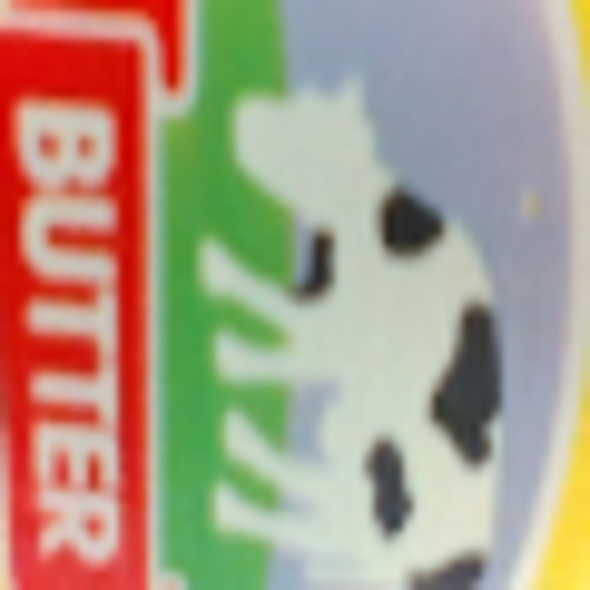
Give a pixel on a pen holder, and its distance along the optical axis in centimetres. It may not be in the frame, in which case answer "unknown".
unknown
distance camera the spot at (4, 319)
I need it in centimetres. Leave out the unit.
6.9
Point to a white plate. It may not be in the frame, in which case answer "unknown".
unknown
